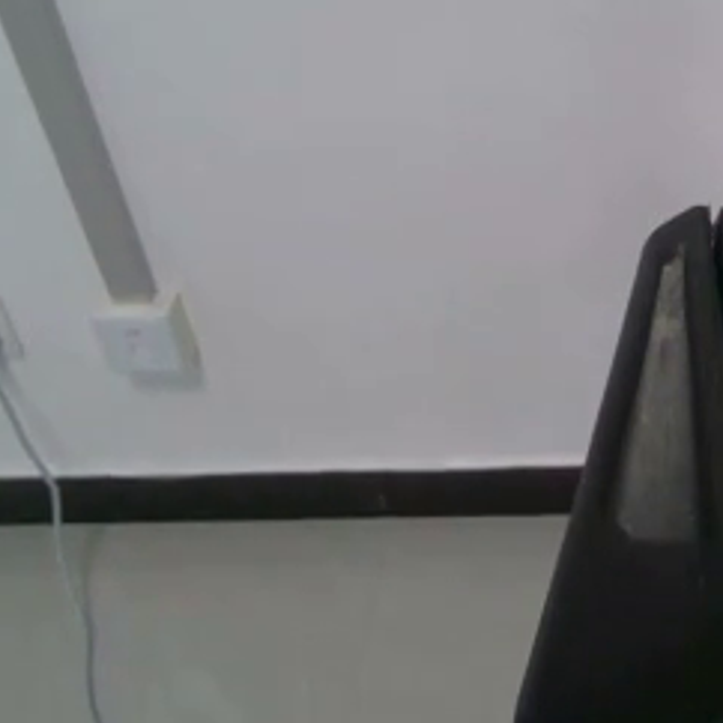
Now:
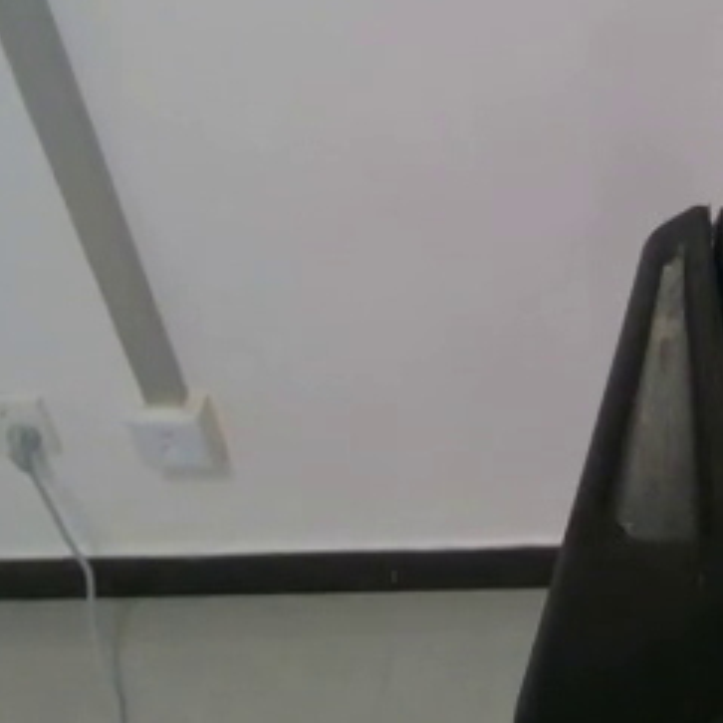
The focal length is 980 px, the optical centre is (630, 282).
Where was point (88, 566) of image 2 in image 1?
[54, 486]
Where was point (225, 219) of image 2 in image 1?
[192, 86]
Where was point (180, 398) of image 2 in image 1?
[149, 294]
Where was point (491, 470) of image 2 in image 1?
[484, 380]
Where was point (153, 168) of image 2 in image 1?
[113, 26]
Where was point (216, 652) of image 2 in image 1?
[192, 578]
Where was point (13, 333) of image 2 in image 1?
out of view
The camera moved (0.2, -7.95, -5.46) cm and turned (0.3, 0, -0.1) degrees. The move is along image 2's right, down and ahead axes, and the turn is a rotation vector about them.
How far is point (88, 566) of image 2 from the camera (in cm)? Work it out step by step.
Same point in image 1: (54, 486)
Lens distortion: small
With the camera's turn undone = (54, 486) rotated by (-0.3, 0, 0.1) degrees = (53, 490)
Parallax in y = 490 - 566 = -76 px
Pixels from centre = 490 - 282 = 208 px
Depth = (focal length * move down - pixels from centre * move ahead) / parallax = (980 * (-7.95) - 208 * (-5.46)) / (-76) = (-7791 - (-1135.68)) / (-76) = -6655.32 / (-76) = 87.6 cm
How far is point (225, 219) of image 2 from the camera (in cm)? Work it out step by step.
Same point in image 1: (192, 86)
Lens distortion: small
With the camera's turn undone = (192, 86) rotated by (-0.3, 0, 0.1) degrees = (193, 91)
Parallax in y = 91 - 219 = -128 px
Pixels from centre = 91 - 282 = -191 px
Depth = (focal length * move down - pixels from centre * move ahead) / parallax = (980 * (-7.95) - (-191) * (-5.46)) / (-128) = (-7791 - 1042.86) / (-128) = -8833.86 / (-128) = 69.0 cm
